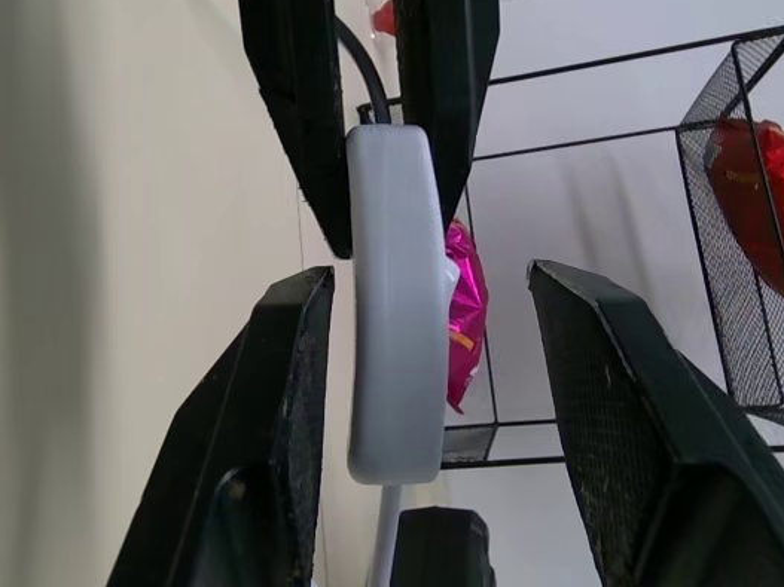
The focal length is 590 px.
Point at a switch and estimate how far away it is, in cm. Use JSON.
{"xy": [397, 305], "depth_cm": 8.4}
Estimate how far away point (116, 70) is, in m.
0.182
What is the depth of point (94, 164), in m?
0.167
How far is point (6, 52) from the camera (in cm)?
14.2
